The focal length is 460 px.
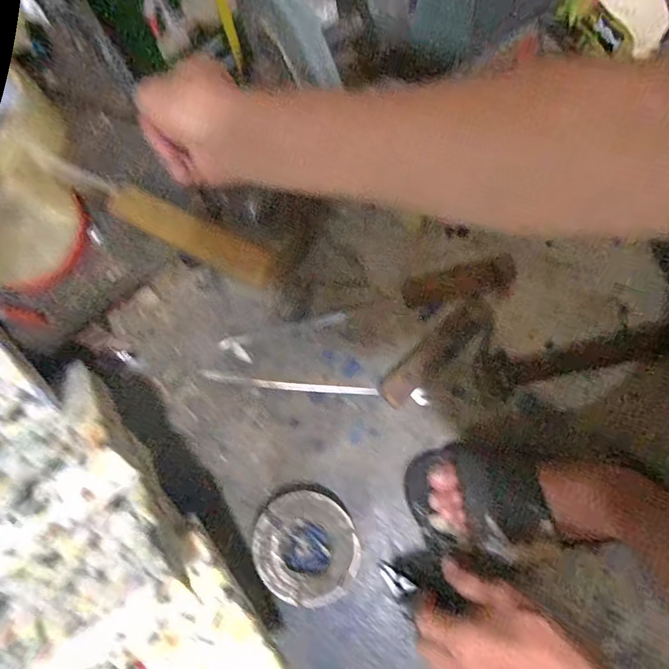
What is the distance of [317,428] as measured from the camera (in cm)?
54.4

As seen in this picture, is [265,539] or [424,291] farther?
[424,291]

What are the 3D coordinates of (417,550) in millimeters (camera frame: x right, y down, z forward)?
(93, 243, 513)

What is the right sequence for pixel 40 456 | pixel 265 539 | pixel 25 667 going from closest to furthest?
pixel 25 667 < pixel 40 456 < pixel 265 539

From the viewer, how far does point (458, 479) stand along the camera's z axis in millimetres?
500

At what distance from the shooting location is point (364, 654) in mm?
498

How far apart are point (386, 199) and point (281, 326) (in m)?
0.317

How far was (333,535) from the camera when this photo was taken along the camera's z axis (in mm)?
503

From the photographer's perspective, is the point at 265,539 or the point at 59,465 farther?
the point at 265,539

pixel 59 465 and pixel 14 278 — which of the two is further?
pixel 14 278

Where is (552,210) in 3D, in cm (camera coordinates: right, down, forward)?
(11.5, -6.5, 24.2)

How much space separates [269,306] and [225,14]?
1.132 feet

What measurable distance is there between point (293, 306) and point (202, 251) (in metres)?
0.210

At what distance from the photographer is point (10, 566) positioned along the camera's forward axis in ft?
1.082

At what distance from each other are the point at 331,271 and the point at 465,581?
0.369m

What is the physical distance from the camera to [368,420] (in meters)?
0.545

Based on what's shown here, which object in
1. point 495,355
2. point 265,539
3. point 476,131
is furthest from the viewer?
point 495,355

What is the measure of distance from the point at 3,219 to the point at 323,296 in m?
0.332

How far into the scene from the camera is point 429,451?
20.74 inches

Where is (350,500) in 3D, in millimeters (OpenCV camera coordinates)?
(19, 193, 531)

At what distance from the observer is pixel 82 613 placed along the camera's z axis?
293 millimetres

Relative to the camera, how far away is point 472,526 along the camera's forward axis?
47.4cm

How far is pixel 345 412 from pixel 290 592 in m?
0.199
